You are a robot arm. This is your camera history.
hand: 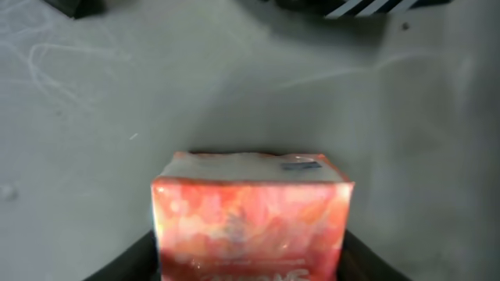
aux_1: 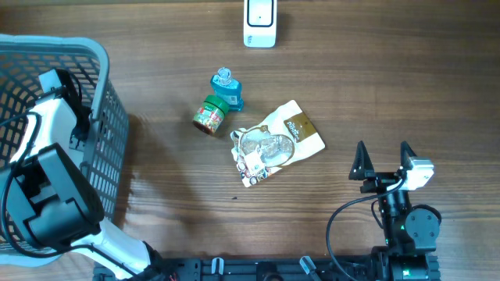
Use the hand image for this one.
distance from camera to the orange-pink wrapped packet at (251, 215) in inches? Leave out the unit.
3
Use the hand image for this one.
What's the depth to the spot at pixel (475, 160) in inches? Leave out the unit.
4
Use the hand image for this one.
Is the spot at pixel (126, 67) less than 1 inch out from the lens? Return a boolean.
false
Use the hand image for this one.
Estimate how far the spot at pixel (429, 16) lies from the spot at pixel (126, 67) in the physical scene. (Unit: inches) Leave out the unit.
4
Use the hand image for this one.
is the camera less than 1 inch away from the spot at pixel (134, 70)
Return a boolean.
false
